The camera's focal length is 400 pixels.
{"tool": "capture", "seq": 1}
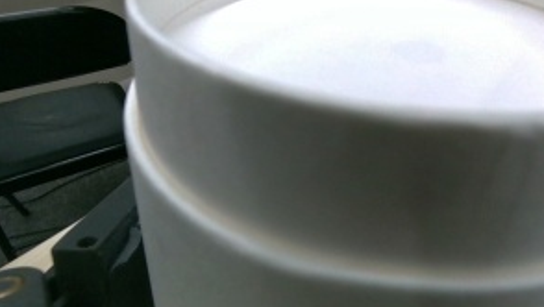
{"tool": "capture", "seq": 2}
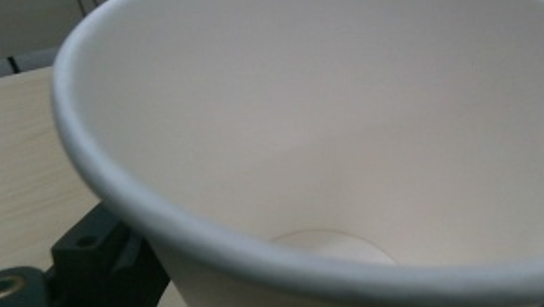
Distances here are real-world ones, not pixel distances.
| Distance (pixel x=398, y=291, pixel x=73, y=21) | 154.7 cm. |
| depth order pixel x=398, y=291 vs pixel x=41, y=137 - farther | Pixel x=41, y=137. |
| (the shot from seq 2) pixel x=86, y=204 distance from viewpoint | 24.6 cm. |
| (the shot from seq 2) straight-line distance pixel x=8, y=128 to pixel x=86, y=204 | 11.5 cm. |
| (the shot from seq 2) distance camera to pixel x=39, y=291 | 6.2 cm. |
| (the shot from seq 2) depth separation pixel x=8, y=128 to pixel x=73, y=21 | 105.1 cm. |
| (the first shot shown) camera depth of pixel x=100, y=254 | 6.7 cm. |
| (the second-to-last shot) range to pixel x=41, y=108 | 114.7 cm. |
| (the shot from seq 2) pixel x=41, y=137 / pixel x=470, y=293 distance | 32.2 cm. |
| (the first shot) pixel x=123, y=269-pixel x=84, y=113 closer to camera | Pixel x=123, y=269. |
